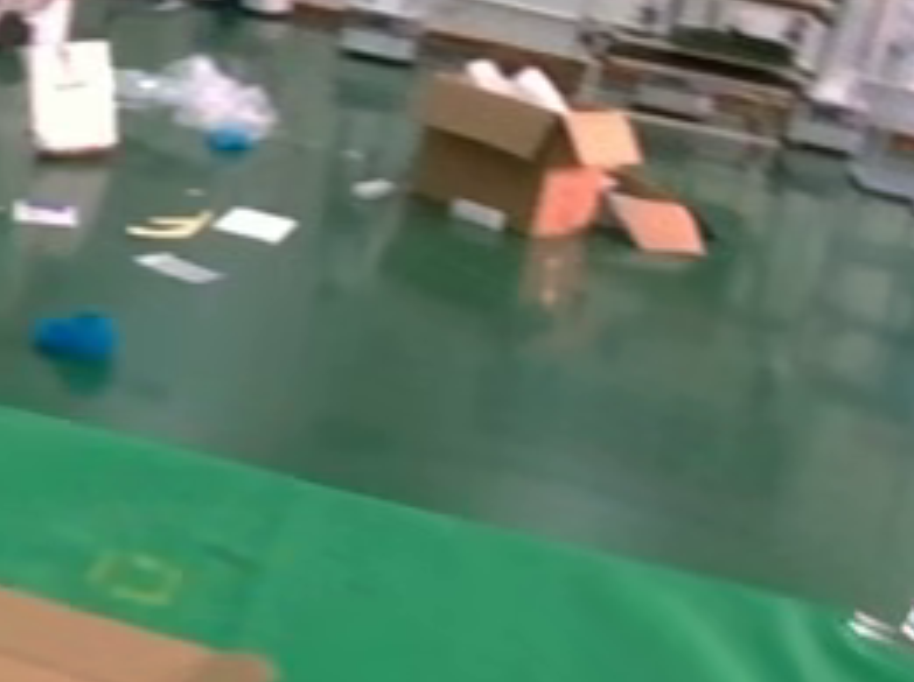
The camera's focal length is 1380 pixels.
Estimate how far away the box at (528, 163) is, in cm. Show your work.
Physical size ≈ 62.0 cm
Endpoints: (421, 140), (606, 181)
Apparent size = sqrt((606 - 421)^2 + (181 - 140)^2) = 189 px
Depth = focal length * physical size / apparent size = 1380 * 62.0 / 189 = 452.7 cm
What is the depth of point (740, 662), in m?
0.699
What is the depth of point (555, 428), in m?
3.037
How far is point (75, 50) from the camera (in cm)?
428.9
